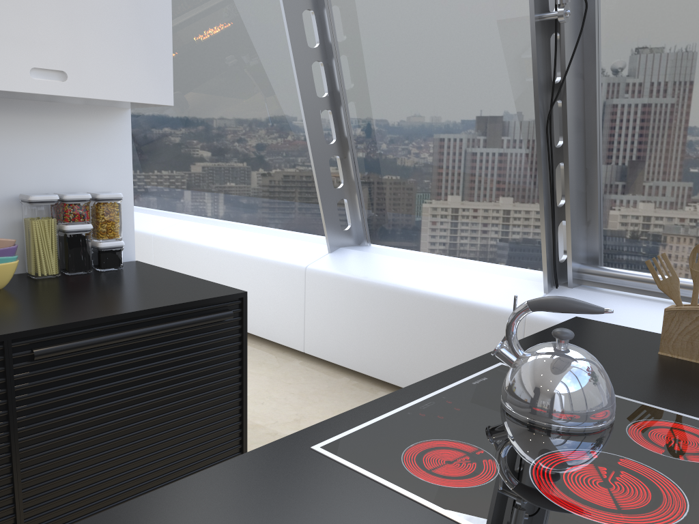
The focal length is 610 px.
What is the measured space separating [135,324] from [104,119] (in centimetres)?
108

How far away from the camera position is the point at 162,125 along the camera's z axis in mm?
5441

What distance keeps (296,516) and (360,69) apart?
10.5 ft

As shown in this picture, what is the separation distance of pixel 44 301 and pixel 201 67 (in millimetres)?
3230

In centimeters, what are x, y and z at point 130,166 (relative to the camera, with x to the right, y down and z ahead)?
(-96, -42, 264)

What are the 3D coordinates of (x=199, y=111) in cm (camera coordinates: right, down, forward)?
(-123, -124, 497)

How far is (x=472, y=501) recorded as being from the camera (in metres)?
0.88

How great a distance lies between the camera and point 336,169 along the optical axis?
414 cm

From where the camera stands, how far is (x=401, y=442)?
1.06m

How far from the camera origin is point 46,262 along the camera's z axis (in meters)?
2.28

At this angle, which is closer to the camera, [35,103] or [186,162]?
[35,103]

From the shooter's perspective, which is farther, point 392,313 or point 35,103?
point 392,313

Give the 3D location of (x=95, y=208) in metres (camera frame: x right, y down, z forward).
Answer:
(-1.01, -0.21, 2.41)

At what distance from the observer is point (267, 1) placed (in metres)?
3.96

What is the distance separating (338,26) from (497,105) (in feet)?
3.76

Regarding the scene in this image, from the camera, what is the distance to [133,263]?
2638 mm

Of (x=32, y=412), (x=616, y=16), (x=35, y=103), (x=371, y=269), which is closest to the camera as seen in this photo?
(x=32, y=412)

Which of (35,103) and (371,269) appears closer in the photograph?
(35,103)

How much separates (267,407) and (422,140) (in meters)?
1.75

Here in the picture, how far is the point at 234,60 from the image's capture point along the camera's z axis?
4.42 m

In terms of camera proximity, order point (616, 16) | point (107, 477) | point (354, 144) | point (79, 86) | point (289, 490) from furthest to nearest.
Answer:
point (354, 144) → point (616, 16) → point (79, 86) → point (107, 477) → point (289, 490)

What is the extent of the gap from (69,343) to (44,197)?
0.77 m

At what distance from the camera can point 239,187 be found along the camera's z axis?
5.00 meters
